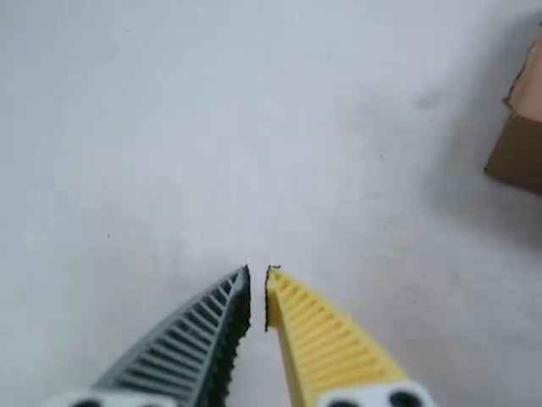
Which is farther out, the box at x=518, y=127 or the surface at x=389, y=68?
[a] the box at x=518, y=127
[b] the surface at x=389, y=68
b
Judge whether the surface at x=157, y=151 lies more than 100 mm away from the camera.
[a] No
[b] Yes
b
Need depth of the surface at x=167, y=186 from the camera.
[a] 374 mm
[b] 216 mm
b
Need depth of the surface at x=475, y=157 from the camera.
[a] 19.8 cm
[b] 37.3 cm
a
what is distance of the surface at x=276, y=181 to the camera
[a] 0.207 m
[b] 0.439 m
a
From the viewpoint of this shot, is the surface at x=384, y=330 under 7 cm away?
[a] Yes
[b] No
b
